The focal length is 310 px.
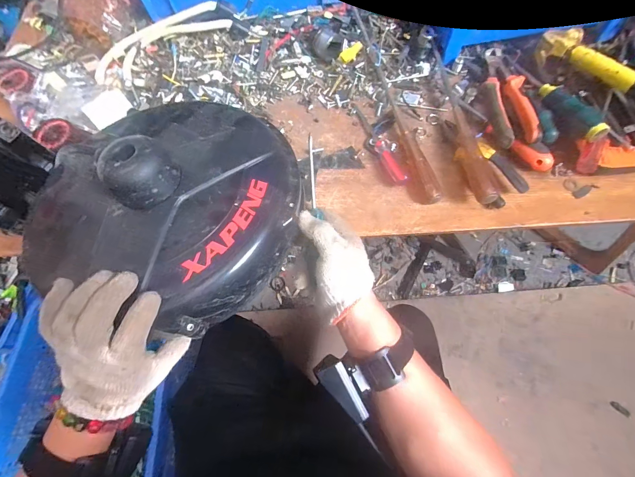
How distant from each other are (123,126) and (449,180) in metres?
0.458

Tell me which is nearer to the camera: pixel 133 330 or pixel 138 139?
pixel 133 330

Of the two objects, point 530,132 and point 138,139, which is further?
point 530,132

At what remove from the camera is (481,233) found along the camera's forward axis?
46.58 inches

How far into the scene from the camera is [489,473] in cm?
27.9

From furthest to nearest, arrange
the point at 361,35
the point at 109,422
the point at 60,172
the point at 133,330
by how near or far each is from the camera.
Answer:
the point at 361,35 → the point at 60,172 → the point at 109,422 → the point at 133,330

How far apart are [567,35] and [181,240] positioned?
0.653 metres

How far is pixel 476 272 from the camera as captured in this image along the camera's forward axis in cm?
112.5

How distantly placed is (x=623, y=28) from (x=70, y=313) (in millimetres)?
850

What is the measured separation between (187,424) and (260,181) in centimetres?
44.8

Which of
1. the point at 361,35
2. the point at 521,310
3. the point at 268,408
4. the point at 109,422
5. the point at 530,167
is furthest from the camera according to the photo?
the point at 521,310

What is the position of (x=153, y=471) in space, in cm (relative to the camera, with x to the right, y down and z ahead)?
(-31.7, 45.0, 59.3)

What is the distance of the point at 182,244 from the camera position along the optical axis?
1.008 feet

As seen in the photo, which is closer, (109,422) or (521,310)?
(109,422)

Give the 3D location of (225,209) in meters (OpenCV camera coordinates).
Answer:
(-0.096, -0.030, 0.320)

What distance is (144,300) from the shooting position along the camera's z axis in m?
0.265

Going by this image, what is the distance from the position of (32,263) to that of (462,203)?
52.5cm

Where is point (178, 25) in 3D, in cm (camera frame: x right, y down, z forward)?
(-25.7, -39.2, 56.6)

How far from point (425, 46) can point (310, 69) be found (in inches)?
7.75

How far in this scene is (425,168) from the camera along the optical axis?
434 mm

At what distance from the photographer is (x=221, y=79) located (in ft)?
1.770

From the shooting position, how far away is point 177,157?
0.360 m

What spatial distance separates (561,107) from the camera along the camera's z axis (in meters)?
0.421
